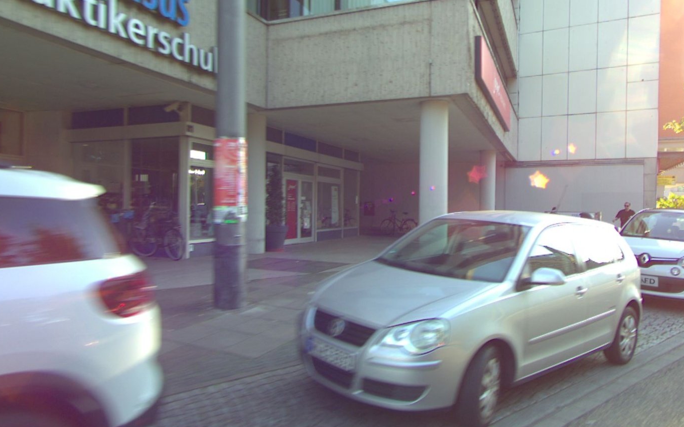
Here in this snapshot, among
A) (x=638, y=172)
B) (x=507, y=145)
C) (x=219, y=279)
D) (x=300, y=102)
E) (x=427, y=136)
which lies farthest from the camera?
(x=638, y=172)

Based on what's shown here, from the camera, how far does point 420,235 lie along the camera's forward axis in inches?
194

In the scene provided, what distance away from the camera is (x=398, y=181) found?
2664cm

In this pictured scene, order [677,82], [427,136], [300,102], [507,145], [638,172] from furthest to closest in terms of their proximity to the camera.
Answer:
[677,82] → [638,172] → [507,145] → [300,102] → [427,136]

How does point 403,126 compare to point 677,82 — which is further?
point 677,82

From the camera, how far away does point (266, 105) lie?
38.7ft

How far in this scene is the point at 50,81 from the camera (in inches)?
380

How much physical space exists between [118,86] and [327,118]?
5262mm

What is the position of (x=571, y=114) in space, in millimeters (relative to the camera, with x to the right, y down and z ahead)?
(10470, -4357, 22676)

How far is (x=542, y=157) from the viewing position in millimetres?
23330

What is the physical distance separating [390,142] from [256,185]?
7.14 m

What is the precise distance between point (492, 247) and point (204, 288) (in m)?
4.22

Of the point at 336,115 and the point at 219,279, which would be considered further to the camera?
the point at 336,115

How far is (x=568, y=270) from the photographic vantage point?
4.46 meters

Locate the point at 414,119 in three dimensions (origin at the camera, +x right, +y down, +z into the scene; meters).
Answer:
(1.96, -2.43, 13.35)

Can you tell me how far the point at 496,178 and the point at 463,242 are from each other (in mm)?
19773

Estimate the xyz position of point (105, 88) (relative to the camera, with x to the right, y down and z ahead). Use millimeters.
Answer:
(-4838, -2454, 10143)

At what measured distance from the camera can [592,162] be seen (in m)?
22.1

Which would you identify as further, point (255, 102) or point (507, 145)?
point (507, 145)

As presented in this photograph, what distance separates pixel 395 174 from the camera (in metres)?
26.7

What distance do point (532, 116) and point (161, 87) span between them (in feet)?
61.2

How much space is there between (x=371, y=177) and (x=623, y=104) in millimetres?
12416

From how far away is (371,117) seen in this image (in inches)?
520
